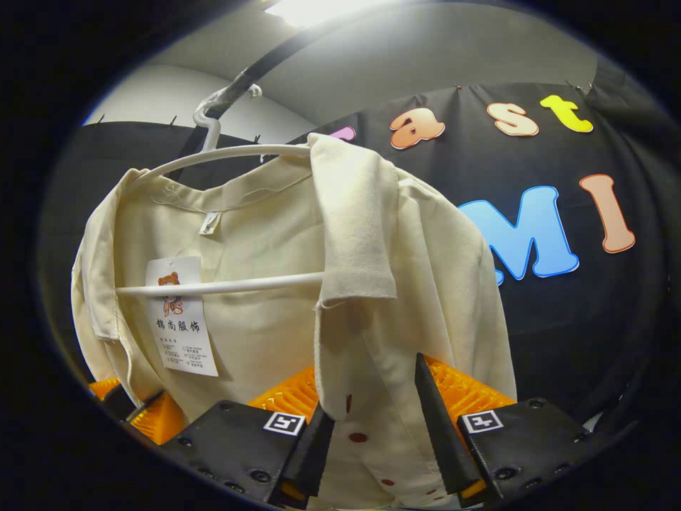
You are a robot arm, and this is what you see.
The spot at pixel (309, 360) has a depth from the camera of 11.5 cm.
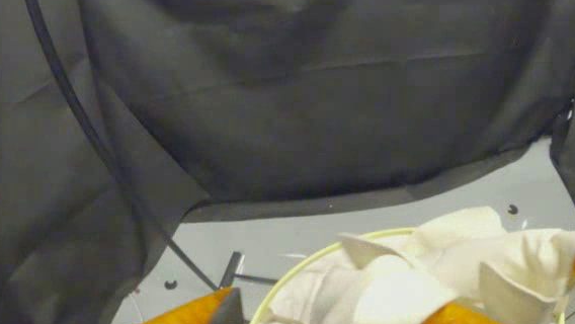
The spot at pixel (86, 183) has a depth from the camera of 78.5 cm.
